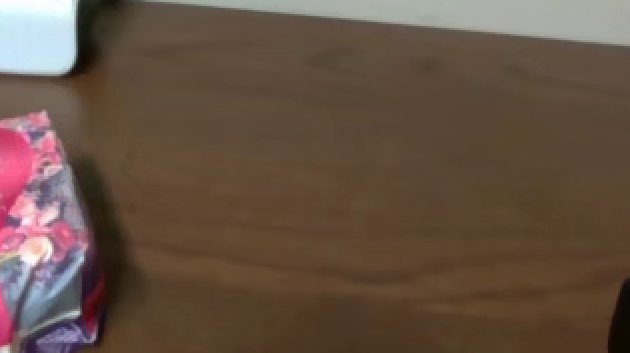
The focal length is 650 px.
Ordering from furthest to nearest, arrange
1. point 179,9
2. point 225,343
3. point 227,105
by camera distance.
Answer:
point 179,9
point 227,105
point 225,343

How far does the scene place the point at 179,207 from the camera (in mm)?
370

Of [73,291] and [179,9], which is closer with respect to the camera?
[73,291]

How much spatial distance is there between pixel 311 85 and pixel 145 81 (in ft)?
0.417

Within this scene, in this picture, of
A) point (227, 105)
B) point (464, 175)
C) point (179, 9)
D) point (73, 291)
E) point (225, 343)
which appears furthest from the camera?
point (179, 9)

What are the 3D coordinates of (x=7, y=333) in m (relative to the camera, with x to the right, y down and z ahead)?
(-0.118, 0.060, 0.247)

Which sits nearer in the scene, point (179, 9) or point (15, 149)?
point (15, 149)

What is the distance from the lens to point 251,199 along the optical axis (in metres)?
0.384

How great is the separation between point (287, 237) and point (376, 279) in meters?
0.053

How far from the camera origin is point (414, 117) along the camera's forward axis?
1.569 ft

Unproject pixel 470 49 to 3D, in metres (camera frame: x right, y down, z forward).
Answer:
(0.138, -0.114, 0.582)

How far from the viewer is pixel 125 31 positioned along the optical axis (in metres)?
0.544

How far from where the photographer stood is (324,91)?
49.5cm

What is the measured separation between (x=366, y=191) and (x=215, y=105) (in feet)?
0.436

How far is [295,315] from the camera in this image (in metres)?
0.319

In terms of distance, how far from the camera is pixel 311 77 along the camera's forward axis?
0.511 meters

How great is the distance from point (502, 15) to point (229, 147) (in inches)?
12.65

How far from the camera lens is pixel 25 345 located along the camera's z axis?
0.256m

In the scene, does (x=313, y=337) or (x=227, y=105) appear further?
(x=227, y=105)

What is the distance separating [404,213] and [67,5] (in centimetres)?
27.2

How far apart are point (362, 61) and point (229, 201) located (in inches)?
8.50

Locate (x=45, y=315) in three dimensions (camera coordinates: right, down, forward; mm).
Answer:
(-106, 55, 255)

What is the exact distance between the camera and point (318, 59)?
538mm
